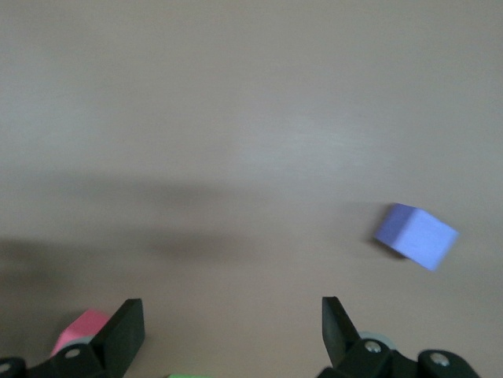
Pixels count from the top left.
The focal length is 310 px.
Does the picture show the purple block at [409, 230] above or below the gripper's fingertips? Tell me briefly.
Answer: In the picture, the purple block at [409, 230] is above the gripper's fingertips.
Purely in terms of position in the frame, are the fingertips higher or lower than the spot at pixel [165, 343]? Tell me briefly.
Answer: The fingertips are higher in the frame.
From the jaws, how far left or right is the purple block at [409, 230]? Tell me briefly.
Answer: About 7.9 inches to the right.
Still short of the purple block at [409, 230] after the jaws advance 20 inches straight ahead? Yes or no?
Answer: no
